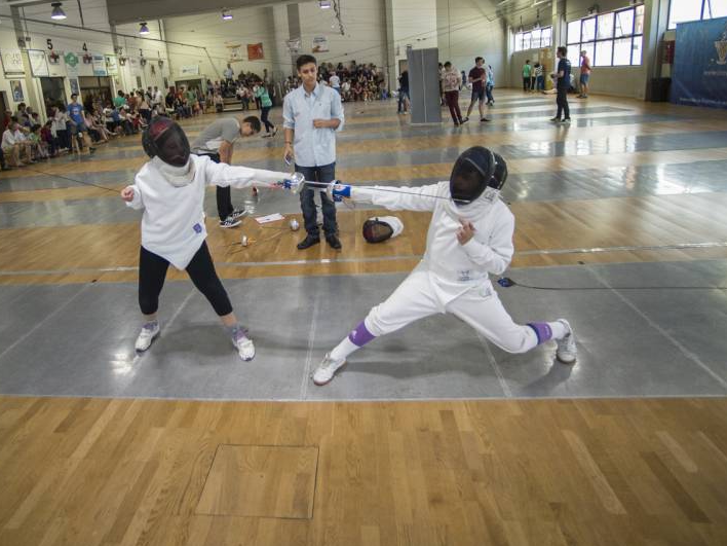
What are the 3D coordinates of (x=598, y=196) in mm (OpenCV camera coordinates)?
(2892, -936, 6298)

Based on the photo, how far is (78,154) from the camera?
14261mm

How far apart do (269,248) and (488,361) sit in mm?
2968

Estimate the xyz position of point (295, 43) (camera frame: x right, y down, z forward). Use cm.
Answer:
(-354, -1191, 2708)

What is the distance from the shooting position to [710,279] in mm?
3863

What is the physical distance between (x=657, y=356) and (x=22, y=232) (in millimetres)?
7010

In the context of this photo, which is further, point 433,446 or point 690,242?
point 690,242

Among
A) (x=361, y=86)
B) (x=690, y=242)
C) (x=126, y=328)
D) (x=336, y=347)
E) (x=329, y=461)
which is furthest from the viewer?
(x=361, y=86)

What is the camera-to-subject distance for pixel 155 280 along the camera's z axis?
3302mm

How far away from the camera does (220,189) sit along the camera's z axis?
20.5 feet

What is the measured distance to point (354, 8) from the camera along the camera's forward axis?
90.2ft

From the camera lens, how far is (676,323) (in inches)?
130

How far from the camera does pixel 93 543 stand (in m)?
2.05

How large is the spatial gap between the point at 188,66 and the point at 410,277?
2957 cm

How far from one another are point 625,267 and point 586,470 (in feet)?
8.12

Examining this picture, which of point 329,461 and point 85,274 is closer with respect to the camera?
point 329,461

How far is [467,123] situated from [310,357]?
1218 cm

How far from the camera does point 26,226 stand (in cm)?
685

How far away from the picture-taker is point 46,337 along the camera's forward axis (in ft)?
12.3

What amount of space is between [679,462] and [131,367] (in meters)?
3.03

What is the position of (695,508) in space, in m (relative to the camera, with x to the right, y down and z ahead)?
(1.29, 0.91, 1.98)

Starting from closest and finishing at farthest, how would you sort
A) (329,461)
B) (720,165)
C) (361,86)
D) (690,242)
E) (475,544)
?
(475,544) → (329,461) → (690,242) → (720,165) → (361,86)

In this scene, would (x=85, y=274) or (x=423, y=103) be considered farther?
(x=423, y=103)
